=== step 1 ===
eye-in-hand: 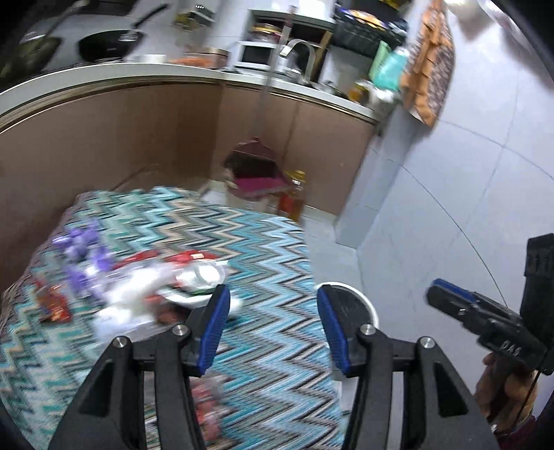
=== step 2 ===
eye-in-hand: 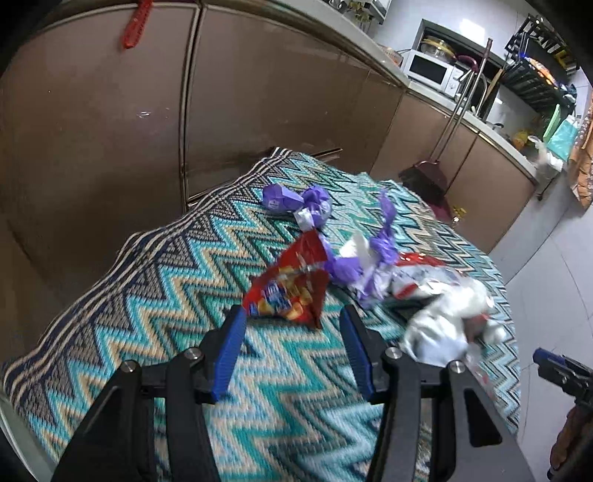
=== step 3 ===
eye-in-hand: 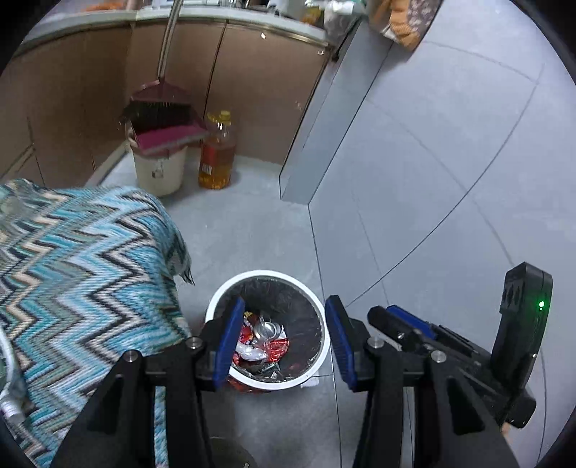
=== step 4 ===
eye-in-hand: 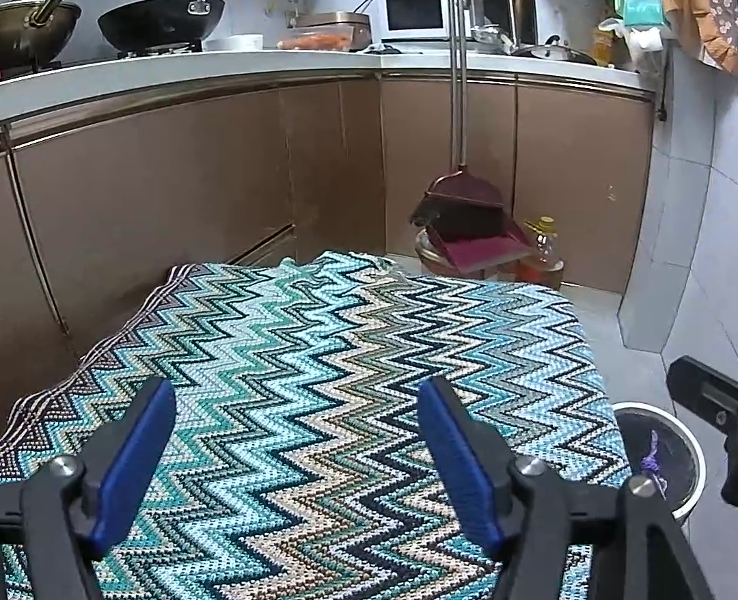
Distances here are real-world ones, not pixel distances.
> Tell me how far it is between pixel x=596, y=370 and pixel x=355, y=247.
Approx. 96.5 centimeters
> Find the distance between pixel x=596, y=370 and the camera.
Approx. 40.3 centimeters
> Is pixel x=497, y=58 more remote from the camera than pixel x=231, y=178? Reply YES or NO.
YES
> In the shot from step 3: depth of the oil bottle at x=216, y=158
Approx. 85.0 centimeters
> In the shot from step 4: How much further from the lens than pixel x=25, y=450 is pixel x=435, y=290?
Approx. 26.1 centimeters
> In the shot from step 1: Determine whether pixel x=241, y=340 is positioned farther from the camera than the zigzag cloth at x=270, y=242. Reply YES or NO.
NO
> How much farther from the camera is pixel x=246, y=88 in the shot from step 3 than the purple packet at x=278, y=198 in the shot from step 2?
50.5 centimeters
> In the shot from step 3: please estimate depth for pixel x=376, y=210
Approx. 57.8 centimeters
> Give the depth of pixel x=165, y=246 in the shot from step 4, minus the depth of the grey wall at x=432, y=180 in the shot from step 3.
20.3 centimeters
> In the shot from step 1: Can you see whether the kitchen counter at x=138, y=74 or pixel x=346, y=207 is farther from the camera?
Pixel x=346, y=207
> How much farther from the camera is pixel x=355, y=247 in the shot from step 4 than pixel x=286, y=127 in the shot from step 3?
33.5 centimeters
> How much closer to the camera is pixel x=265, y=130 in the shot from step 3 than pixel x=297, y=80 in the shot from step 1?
31.5 centimeters
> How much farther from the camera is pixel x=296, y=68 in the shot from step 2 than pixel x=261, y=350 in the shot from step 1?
7.1 centimeters
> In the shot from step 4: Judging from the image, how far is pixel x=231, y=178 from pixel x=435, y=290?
Approx. 41.7 centimeters
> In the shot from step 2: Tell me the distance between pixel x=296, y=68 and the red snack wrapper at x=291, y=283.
Approx. 38.7 centimeters
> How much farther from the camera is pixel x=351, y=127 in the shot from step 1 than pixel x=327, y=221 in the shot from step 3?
15.4 centimeters
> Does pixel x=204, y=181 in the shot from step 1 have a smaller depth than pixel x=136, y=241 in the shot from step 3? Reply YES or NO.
NO
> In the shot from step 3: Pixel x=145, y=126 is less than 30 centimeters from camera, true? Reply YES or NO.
NO
